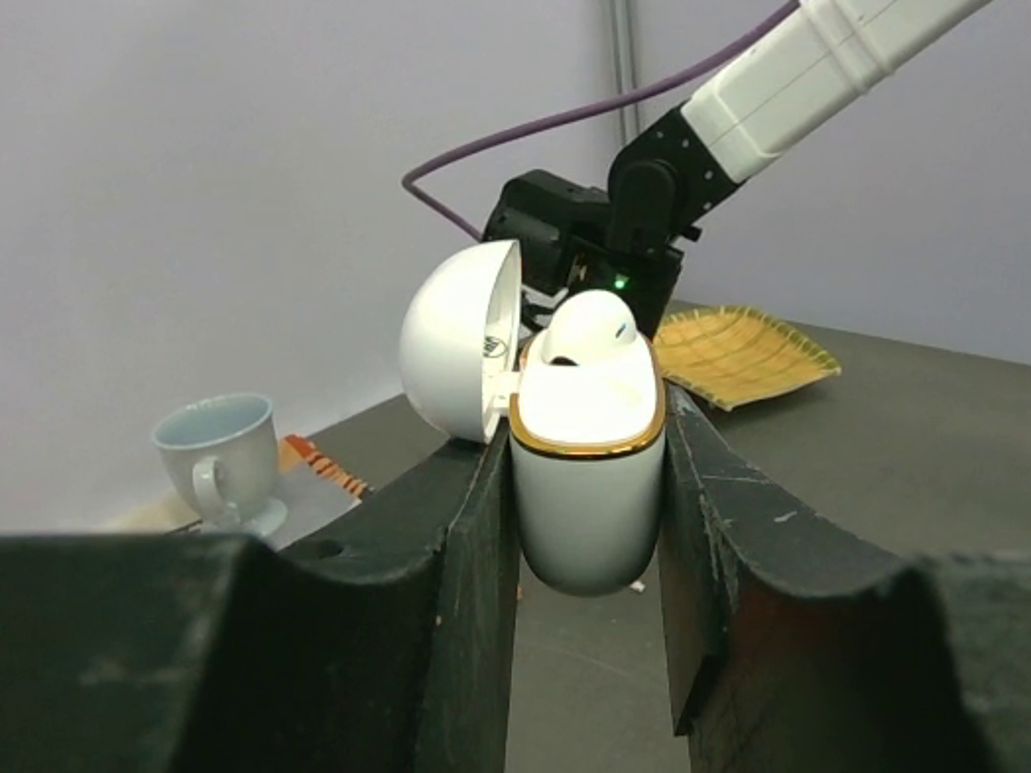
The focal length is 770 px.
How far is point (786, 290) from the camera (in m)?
0.965
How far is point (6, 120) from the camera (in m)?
0.562
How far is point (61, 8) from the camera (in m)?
0.576
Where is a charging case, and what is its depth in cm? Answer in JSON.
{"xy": [585, 423], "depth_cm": 10.8}
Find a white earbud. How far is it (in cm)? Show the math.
Location: (595, 323)
Edges: (544, 340), (631, 314)
Span in pixels = √((631 − 544)² + (340 − 314)²) = 91 px
True span ≈ 1.6 cm
Depth = focal length × true span / span in pixels = 770 × 1.6 / 91 = 13.5 cm
